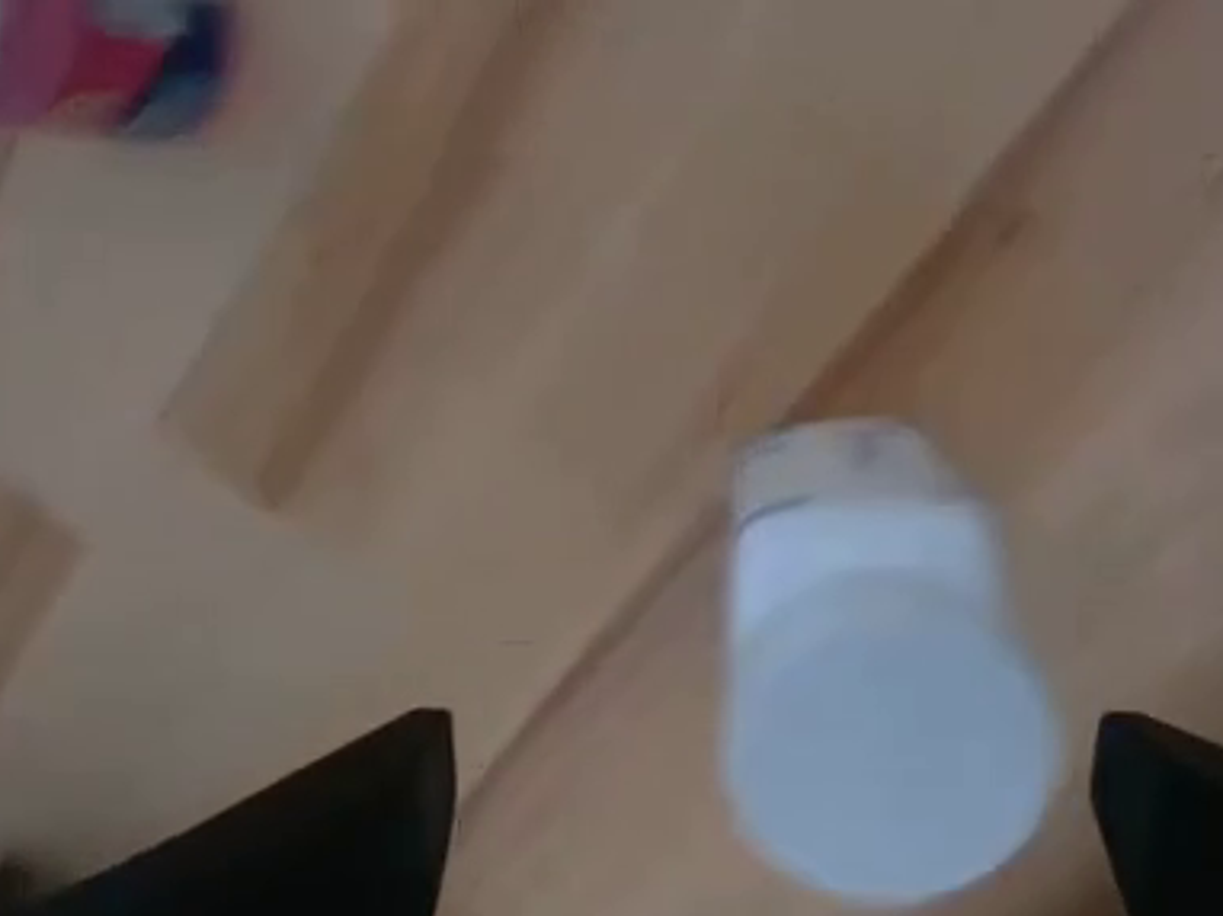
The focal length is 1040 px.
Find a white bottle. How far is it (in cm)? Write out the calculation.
Location: (891, 719)
Edge pixels: (728, 662), (1029, 662)
Size in the image = 1029 - 728 = 301 px
Actual size ≈ 3.6 cm
Distance from the camera = focal length × actual size / size in the image = 1040 × 3.6 / 301 = 12.4 cm
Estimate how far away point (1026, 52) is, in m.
0.167
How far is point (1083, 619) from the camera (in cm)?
20.2
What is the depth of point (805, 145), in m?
0.174
